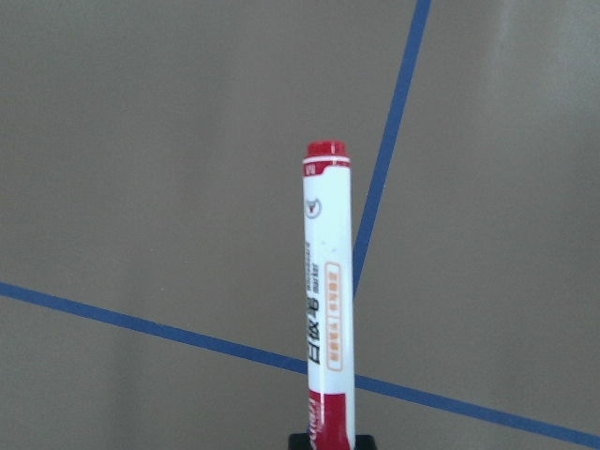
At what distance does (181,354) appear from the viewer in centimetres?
33.7

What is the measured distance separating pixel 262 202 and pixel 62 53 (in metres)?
0.187

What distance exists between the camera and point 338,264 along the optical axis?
123 millimetres

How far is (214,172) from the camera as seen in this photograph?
329 millimetres

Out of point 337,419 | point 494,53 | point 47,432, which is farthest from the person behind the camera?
point 47,432

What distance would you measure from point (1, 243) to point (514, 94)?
1.325ft

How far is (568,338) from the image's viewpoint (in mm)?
328

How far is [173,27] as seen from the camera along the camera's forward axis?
0.323 m

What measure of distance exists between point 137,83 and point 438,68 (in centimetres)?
22.4

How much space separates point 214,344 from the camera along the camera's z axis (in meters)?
0.335

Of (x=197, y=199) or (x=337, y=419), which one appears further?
(x=197, y=199)

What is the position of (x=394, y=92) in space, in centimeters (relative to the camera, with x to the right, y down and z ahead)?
(7.0, -10.0, 32.2)

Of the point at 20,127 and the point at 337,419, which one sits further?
the point at 20,127

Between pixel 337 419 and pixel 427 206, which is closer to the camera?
pixel 337 419

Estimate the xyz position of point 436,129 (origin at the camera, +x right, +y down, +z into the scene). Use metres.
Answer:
(0.101, -0.072, 0.322)

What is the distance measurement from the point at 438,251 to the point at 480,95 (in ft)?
0.392

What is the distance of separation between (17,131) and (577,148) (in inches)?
16.55

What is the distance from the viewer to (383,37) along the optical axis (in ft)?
1.050

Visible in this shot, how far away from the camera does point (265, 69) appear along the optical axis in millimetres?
323

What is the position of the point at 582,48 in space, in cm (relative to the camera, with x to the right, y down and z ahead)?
(20.7, -13.1, 31.6)

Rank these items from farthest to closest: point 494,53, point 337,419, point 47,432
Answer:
point 47,432 > point 494,53 > point 337,419

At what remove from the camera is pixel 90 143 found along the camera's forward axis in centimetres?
33.0

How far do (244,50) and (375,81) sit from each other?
0.100 m
